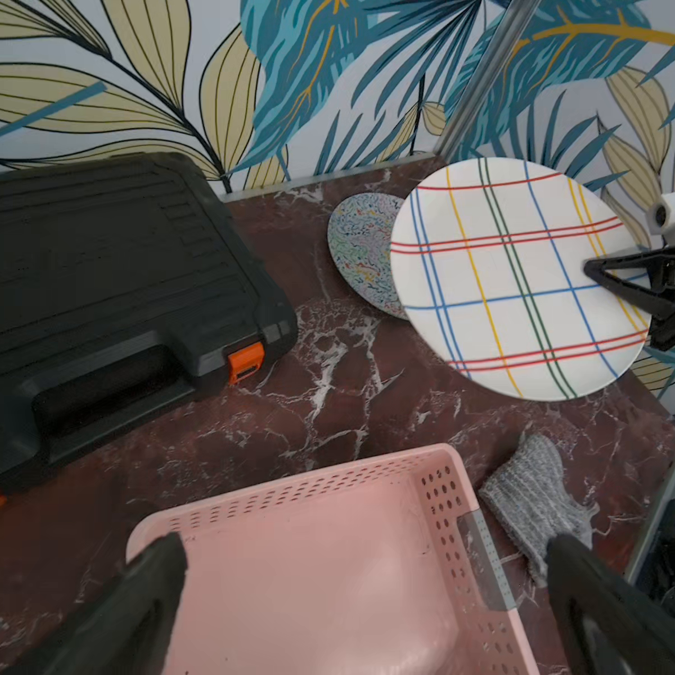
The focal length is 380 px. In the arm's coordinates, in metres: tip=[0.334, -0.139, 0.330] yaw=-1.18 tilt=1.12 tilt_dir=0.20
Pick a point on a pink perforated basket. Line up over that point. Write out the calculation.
Pink perforated basket: pixel (347, 572)
Spot straight below the gripper: (232, 600)
Gap right in the picture ~ 0.106 m
Gap up in the picture ~ 0.023 m
Picture right, in the arm's axes = (cos(yaw), sin(yaw)) = (cos(-1.18), sin(-1.18)) = (0.381, -0.925)
Picture up, in the arm's axes = (-sin(yaw), cos(yaw)) = (0.925, 0.381)
Move = gap right * picture right + gap up * picture up = 0.106 * (0.381, -0.925) + 0.023 * (0.925, 0.381) = (0.062, -0.089) m
Goal = tip + move = (0.334, -0.139) + (0.062, -0.089) = (0.396, -0.228) m
Length of the move = sqrt(0.062**2 + (-0.089)**2) = 0.108 m
Lined up before moving (within 0.02 m)? 0.108 >= 0.02, so no
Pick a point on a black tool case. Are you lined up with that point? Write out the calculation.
Black tool case: pixel (43, 303)
Spot straight below the gripper: (232, 600)
Gap right in the picture ~ -0.202 m
Gap up in the picture ~ 0.195 m
Picture right, in the arm's axes = (cos(yaw), sin(yaw)) = (cos(-1.18), sin(-1.18)) = (0.381, -0.925)
Picture up, in the arm's axes = (-sin(yaw), cos(yaw)) = (0.925, 0.381)
Move = gap right * picture right + gap up * picture up = -0.202 * (0.381, -0.925) + 0.195 * (0.925, 0.381) = (0.103, 0.261) m
Goal = tip + move = (0.334, -0.139) + (0.103, 0.261) = (0.437, 0.122) m
Length of the move = sqrt(0.103**2 + 0.261**2) = 0.281 m
Lined up (within 0.02 m)? 0.281 >= 0.02, so no
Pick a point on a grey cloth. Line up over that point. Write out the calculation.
Grey cloth: pixel (523, 493)
Spot straight below the gripper: (232, 600)
Gap right in the picture ~ 0.318 m
Gap up in the picture ~ 0.105 m
Picture right, in the arm's axes = (cos(yaw), sin(yaw)) = (cos(-1.18), sin(-1.18)) = (0.381, -0.925)
Picture up, in the arm's axes = (-sin(yaw), cos(yaw)) = (0.925, 0.381)
Move = gap right * picture right + gap up * picture up = 0.318 * (0.381, -0.925) + 0.105 * (0.925, 0.381) = (0.218, -0.254) m
Goal = tip + move = (0.334, -0.139) + (0.218, -0.254) = (0.552, -0.393) m
Length of the move = sqrt(0.218**2 + (-0.254)**2) = 0.335 m
Lined up before moving (within 0.02 m)? 0.335 >= 0.02, so no
